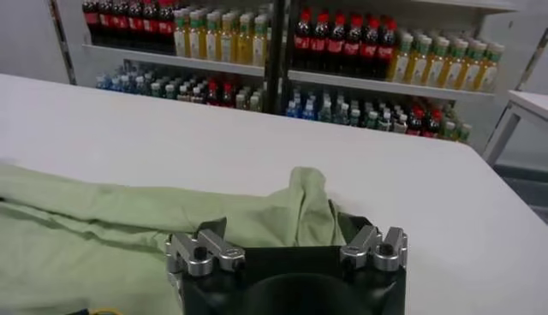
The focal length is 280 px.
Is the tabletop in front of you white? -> Yes, it is white.
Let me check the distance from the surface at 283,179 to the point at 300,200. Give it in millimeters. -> about 95 millimetres
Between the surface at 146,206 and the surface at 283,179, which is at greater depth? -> the surface at 283,179
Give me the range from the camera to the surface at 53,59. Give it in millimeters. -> about 2039 millimetres
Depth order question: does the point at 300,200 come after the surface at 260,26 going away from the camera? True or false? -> false
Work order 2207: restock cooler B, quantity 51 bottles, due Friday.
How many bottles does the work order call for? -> The work order calls for 51 bottles.
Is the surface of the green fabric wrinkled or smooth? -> Wrinkled
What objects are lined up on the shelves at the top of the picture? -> Bottles
